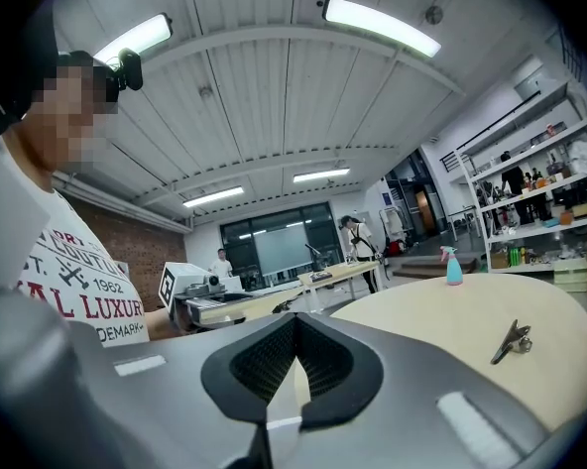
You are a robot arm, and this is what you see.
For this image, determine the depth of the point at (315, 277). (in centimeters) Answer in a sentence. The point at (315, 277) appears at a camera distance of 176 centimetres.
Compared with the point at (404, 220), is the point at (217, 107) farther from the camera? No
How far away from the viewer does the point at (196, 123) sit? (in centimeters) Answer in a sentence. The camera is separated from the point at (196, 123) by 142 centimetres.
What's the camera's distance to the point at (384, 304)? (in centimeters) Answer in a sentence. The z-distance from the camera to the point at (384, 304) is 67 centimetres.
